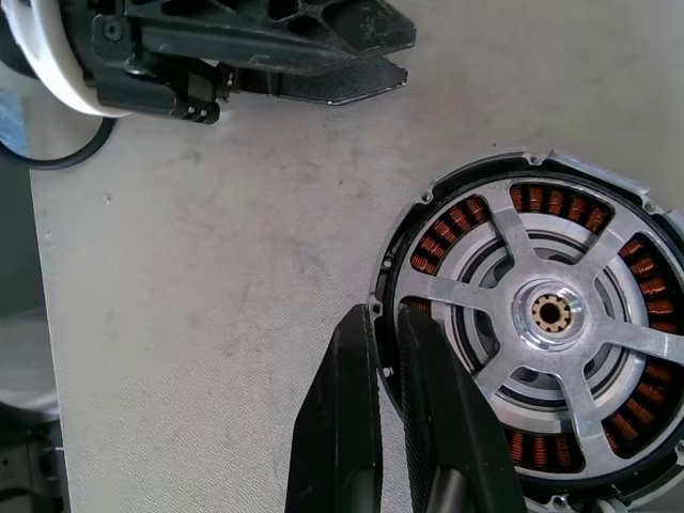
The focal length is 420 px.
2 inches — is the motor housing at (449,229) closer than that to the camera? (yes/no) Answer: no
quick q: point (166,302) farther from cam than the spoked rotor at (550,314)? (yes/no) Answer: yes
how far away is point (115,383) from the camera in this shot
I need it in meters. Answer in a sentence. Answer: Point (115,383) is at a depth of 0.17 meters.
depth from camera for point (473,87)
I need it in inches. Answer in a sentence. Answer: The distance between the lens and point (473,87) is 6 inches.
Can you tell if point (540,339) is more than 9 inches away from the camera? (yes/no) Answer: no
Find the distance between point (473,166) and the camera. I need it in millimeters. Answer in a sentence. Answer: Along the camera's viewing axis, point (473,166) is 110 millimeters out.
